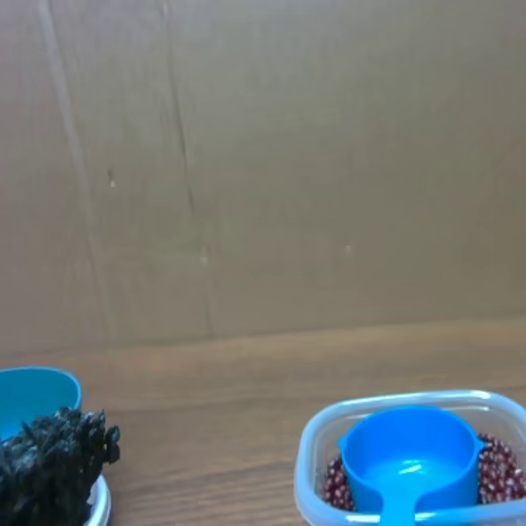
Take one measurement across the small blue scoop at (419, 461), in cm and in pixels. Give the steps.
Actual size ≈ 8.3 cm
Edges: (349, 480), (482, 445)
Size in the image = √((482 − 349)² + (480 − 445)²) = 138 px
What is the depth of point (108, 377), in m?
0.574
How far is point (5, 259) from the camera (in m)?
0.629
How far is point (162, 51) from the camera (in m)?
0.552
